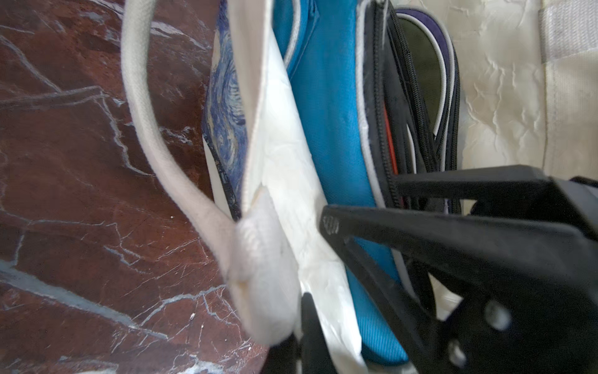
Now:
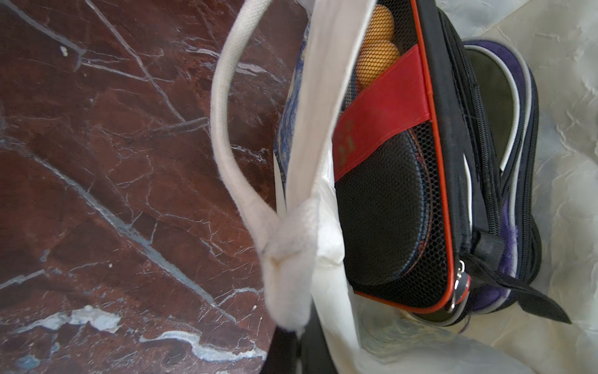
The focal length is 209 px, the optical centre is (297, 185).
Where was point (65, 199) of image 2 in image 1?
out of view
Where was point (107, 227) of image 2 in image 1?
out of view
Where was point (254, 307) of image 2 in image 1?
[192, 315]
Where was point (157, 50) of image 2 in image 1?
out of view
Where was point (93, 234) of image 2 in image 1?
out of view
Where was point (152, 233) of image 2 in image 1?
[17, 250]
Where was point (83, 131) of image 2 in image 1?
out of view
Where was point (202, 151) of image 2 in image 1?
[95, 131]
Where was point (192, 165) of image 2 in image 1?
[81, 151]
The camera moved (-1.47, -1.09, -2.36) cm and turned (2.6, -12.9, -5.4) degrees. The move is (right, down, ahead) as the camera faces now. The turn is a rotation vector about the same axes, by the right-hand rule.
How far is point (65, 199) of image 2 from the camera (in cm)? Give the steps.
Match in image 1: out of view, so can't triangulate
Estimated depth ≈ 16.5 cm
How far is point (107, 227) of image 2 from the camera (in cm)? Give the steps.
Match in image 1: out of view, so can't triangulate
Estimated depth ≈ 17.4 cm
